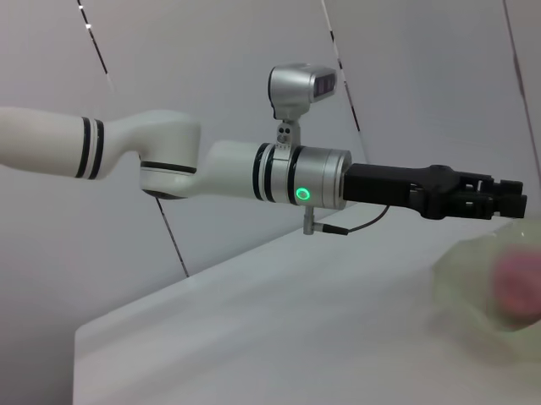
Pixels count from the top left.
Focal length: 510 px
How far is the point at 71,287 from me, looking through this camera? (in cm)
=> It's roughly 86.4 centimeters from the lens.
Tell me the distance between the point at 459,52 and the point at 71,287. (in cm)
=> The distance is about 69.5 centimeters.
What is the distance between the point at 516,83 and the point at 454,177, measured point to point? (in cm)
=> About 22.8 centimeters.
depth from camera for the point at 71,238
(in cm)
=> Maybe 85.7 centimeters.
